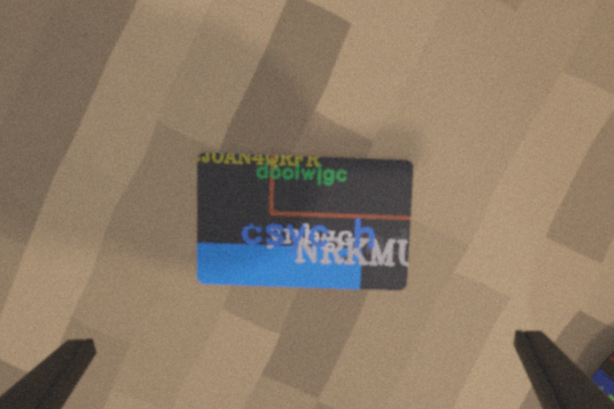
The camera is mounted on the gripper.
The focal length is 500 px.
Q: Shift the hand to face the spot at pixel <240, 352>: how much over and up or down? Answer in mm. Just the number. Positive means right and down.
A: -33, 72
Q: Estimate how much forward motion is left before the fingertips draw level with the card at <303, 221>. Answer in mm. Just the number.
A: 89
Q: For this image, determine the depth of the spot at pixel <240, 352>. Answer in mm. Just the number.
A: 208
Q: How deep is the spot at pixel <597, 324> relative to the fingertips, in the gripper's pointing direction? Answer in mm. Just the number.
A: 80
Q: Relative to where the hand is now, is the spot at pixel <597, 324> left or right?
A: right
Q: sideways move needed to align with the card at <303, 221>? Answer in mm. Just the number. Positive means right.
A: -7
